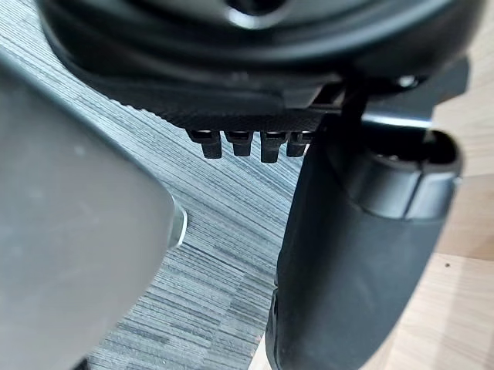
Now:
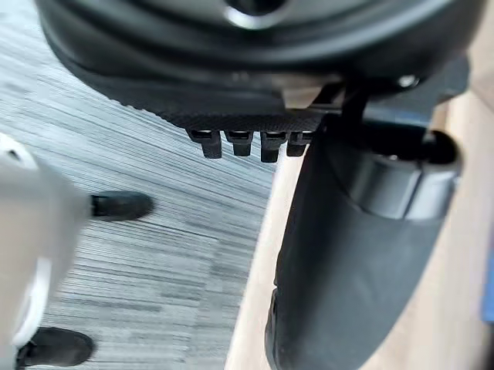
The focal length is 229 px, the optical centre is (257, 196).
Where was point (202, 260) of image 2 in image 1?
[222, 293]
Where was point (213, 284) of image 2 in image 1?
[228, 324]
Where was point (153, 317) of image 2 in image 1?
[156, 349]
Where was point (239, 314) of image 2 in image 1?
[251, 365]
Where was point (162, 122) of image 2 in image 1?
hidden
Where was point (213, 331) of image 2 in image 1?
out of view
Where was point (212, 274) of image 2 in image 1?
[230, 311]
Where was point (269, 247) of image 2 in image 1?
hidden
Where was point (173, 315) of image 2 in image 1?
[178, 351]
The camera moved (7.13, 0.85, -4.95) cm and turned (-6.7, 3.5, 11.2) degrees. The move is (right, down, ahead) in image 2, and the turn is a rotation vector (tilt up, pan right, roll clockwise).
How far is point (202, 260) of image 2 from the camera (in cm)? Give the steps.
In image 1: (222, 293)
Lens distortion: small
With the camera's turn undone = (222, 293) rotated by (6.7, -3.5, -11.2) degrees = (226, 270)
Parallax in x = 226 - 202 = 24 px
Pixels from centre = 226 - 257 = -31 px
Depth = (focal length × move right - pixels from centre × move ahead) / parallax = (229 × 7.13 - (-31) × (-4.95)) / 24 = (1632.77 - 153.45) / 24 = 1479.32 / 24 = 61.6 cm
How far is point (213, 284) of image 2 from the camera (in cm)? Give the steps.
In image 1: (228, 324)
Lens distortion: small
With the camera's turn undone = (228, 324) rotated by (6.7, -3.5, -11.2) degrees = (238, 296)
Parallax in x = 238 - 213 = 25 px
Pixels from centre = 238 - 257 = -19 px
Depth = (focal length × move right - pixels from centre × move ahead) / parallax = (229 × 7.13 - (-19) × (-4.95)) / 25 = (1632.77 - 94.05) / 25 = 1538.72 / 25 = 61.5 cm
